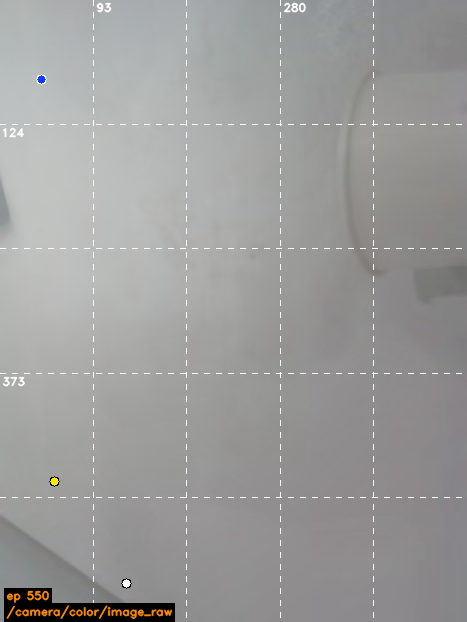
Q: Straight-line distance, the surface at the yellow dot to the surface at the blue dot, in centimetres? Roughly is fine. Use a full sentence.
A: The direct distance between the surface at the yellow dot and the surface at the blue dot works out to 30 cm.
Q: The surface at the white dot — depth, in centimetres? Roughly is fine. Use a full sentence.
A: In camera coordinates, the surface at the white dot has a depth of 44 cm.
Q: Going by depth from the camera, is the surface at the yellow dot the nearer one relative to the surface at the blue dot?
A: no
